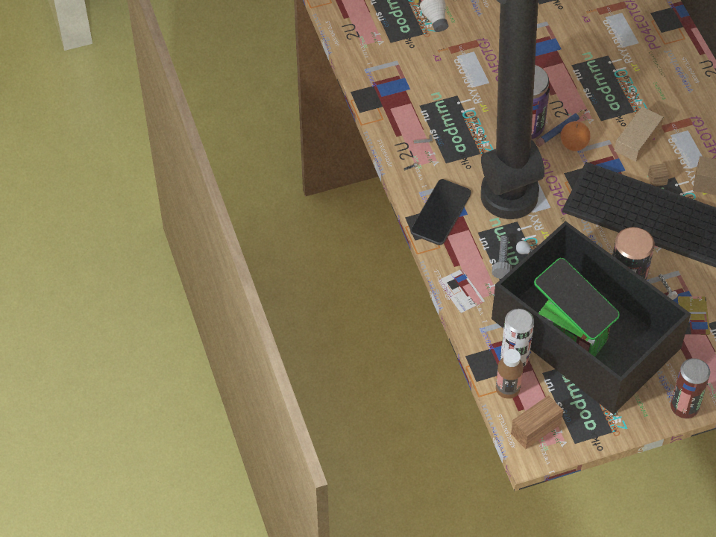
Operator: Estimate the real-world distance between the block at (x=537, y=422) and the cube at (x=658, y=174). (in m) Tell me briefly.
Robot: Close to 0.63 metres.
Operator: What distance is the cube at (x=658, y=174) from the camera at (m)? Answer in a sentence.
Robot: It's 3.60 metres away.
Operator: In this picture, how far from the camera is the card at (x=696, y=314) (m)? Answer in a sentence.
Robot: Its depth is about 3.45 metres.
Operator: What's the depth of the block at (x=537, y=422) in this frame (m)? Tell me briefly.
Robot: 3.27 metres or so.
Operator: Which one is deeper in the image, pixel (x=613, y=409) or pixel (x=449, y=353)? Answer in a sentence.
Robot: Pixel (x=449, y=353) is further away.
Operator: In three-dimensional space, how far apart are pixel (x=498, y=174) and the card at (x=696, y=314) (m)? Tell me briefly.
Robot: Around 0.46 metres, point to point.
Operator: Depth to pixel (x=183, y=171), please. (in m) Tell me briefly.
Robot: About 3.67 metres from the camera.
